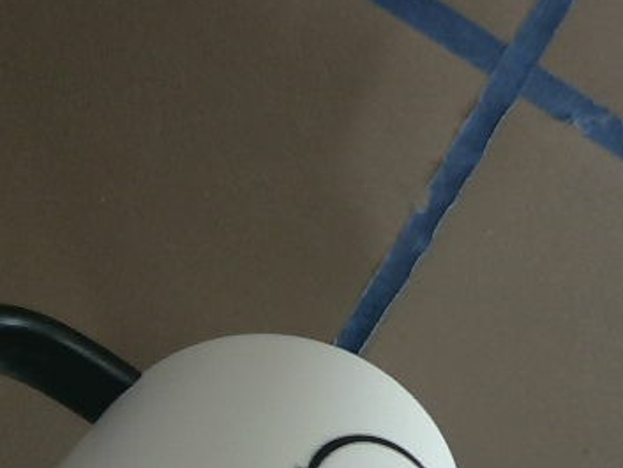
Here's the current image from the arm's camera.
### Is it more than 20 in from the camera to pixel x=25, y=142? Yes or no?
no

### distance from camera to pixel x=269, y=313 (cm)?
About 22.8 cm.

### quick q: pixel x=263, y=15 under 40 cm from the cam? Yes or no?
yes

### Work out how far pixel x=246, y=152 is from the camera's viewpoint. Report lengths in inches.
Somewhere near 8.5 in.

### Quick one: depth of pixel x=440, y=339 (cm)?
Estimated at 23.6 cm.

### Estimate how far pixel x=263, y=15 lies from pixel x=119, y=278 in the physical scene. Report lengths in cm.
They're about 7.8 cm apart.

